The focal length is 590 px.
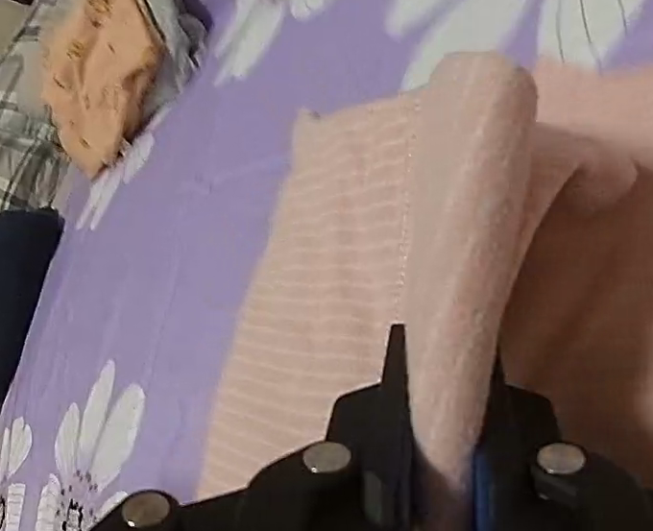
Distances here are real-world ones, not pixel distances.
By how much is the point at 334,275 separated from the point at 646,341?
94 millimetres

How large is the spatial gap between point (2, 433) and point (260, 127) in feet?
2.019

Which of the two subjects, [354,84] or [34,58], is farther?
[34,58]

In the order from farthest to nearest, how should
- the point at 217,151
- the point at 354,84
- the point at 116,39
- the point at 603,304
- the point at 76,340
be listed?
the point at 116,39
the point at 76,340
the point at 217,151
the point at 354,84
the point at 603,304

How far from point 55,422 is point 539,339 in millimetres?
506

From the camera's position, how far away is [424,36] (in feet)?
0.886

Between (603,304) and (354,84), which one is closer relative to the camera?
(603,304)

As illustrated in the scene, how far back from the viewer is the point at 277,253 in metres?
0.214

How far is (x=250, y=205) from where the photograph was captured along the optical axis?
0.343 meters

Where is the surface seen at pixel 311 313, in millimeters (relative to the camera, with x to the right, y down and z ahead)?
(-5, 15, 185)

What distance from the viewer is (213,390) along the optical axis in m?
0.294

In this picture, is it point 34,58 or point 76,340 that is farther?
point 34,58

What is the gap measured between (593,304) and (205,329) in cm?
23.3

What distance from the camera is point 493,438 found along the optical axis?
0.085 m

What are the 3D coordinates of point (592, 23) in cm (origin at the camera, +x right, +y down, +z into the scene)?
(9.5, -8.8, 18.6)

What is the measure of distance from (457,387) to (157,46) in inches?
23.06

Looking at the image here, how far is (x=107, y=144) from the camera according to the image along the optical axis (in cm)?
67.9

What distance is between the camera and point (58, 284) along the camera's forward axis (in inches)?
28.15

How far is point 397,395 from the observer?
98 millimetres

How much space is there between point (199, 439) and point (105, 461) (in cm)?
13.8

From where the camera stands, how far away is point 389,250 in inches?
6.54

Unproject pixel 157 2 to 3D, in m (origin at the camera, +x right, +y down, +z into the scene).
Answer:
(-0.196, -0.276, 0.581)

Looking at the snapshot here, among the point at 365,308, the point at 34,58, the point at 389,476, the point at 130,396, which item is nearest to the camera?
the point at 389,476
